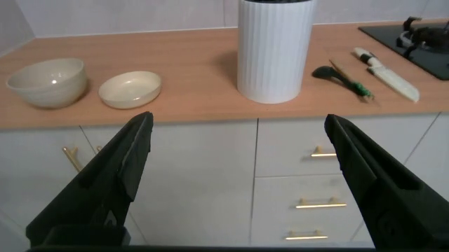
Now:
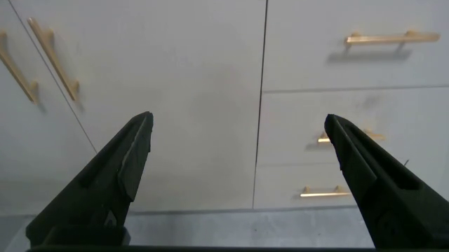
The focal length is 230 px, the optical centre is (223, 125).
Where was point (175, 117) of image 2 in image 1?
[191, 192]
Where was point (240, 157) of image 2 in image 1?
[240, 213]
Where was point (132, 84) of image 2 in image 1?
[162, 176]
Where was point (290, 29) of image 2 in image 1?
[273, 149]
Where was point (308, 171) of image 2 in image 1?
[291, 221]
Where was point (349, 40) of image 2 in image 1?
[313, 155]
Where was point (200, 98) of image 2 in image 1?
[210, 182]
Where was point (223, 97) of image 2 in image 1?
[227, 182]
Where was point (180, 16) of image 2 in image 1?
[199, 144]
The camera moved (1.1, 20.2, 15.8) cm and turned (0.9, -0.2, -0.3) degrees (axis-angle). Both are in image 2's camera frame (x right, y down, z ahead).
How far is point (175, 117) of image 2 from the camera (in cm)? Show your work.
Same point in image 1: (191, 192)
Lens distortion: small
Without the rotation = (191, 192) rotated by (-0.9, 0.2, 0.3) degrees = (191, 196)
Disparity in y = 196 - 117 = 79 px
Pixels from centre = 196 - 125 = 71 px
Depth = (focal length × move down - pixels from centre × move ahead) / disparity = (230 × 20.2 - 71 × 15.8) / 79 = (4646 - 1121.8) / 79 = 3524.2 / 79 = 44.6 cm
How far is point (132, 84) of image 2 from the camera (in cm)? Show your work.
Same point in image 1: (162, 176)
Lens distortion: small
Without the rotation = (162, 176) rotated by (-0.9, 0.2, 0.3) degrees = (162, 179)
Disparity in y = 179 - 84 = 95 px
Pixels from centre = 179 - 125 = 54 px
Depth = (focal length × move down - pixels from centre × move ahead) / disparity = (230 × 20.2 - 54 × 15.8) / 95 = (4646 - 853.2) / 95 = 3792.8 / 95 = 39.9 cm
